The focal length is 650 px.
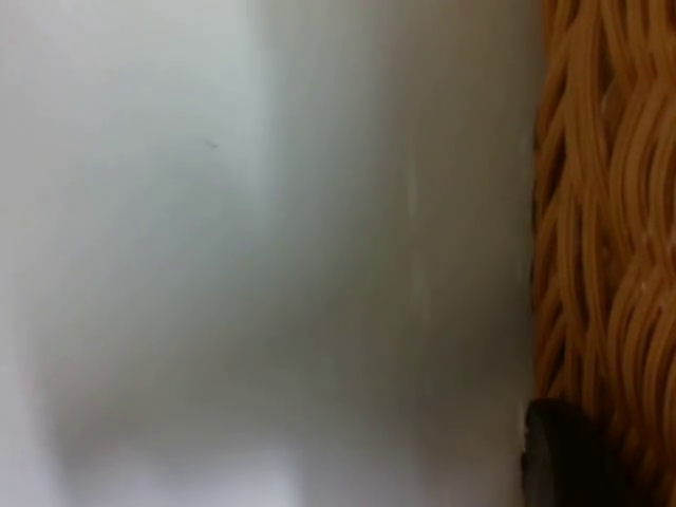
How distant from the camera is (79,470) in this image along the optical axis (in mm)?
99

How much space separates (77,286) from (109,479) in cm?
3.1

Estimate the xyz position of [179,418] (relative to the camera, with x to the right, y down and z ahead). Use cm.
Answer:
(-2.6, 2.5, 10.5)

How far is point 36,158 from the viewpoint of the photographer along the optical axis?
0.284 ft

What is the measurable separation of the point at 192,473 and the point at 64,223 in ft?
0.15

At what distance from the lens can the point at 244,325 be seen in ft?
0.35

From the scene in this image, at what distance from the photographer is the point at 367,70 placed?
0.349ft

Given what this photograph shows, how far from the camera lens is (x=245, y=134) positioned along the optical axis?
99 millimetres

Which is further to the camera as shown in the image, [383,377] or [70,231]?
[383,377]

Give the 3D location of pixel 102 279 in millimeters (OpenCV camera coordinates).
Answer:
(-35, 2, 94)

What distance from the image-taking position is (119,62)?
89 millimetres

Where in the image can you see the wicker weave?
[607,243]

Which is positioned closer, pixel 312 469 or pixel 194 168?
pixel 194 168

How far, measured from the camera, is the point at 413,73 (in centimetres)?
10.9

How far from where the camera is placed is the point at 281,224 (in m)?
0.10

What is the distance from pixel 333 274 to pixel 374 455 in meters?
0.03

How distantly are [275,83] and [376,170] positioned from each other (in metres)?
0.02

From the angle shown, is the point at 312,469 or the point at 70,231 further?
the point at 312,469
